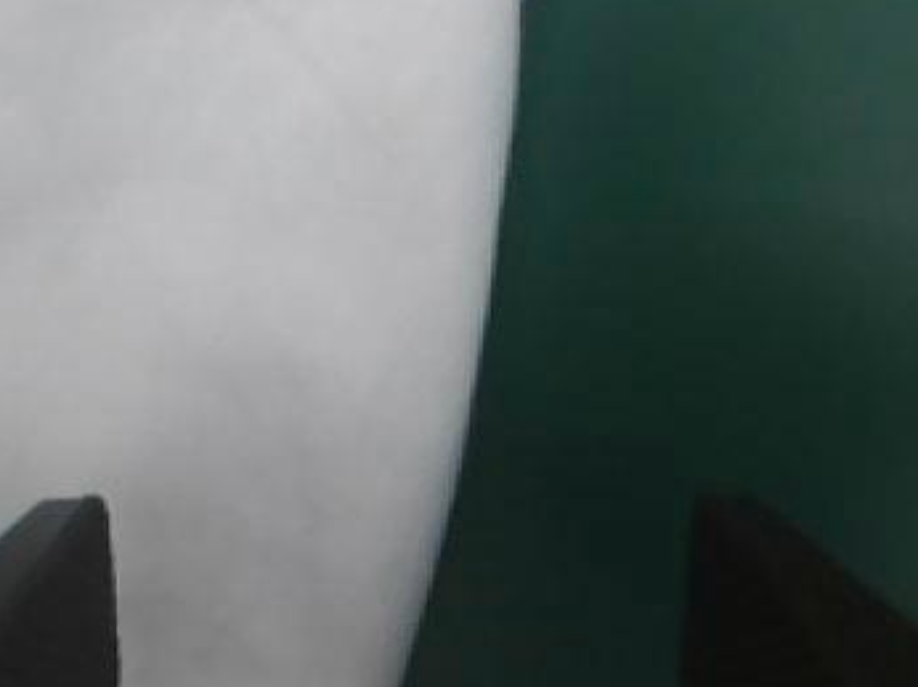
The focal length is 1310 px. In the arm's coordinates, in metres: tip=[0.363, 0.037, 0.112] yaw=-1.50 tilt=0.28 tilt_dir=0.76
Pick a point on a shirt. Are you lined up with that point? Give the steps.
Shirt: at (9, 202)
Where the gripper would land: (432, 482)
Offset right in the image ≈ -0.052 m
Offset up in the image ≈ 0.031 m
Image right, in the arm's axes = (cos(yaw), sin(yaw)) = (cos(-1.50), sin(-1.50)) = (0.071, -0.997)
Image up, in the arm's axes = (-sin(yaw), cos(yaw)) = (0.997, 0.071)
Move = offset right * image right + offset up * image up = -0.052 * (0.071, -0.997) + 0.031 * (0.997, 0.071) = (0.027, 0.054) m
Goal = tip + move = (0.363, 0.037) + (0.027, 0.054) = (0.390, 0.091) m
Length of the move = sqrt(0.027^2 + 0.054^2) = 0.060 m
Lined up (within 0.02 m)? 0.060 >= 0.02, so no
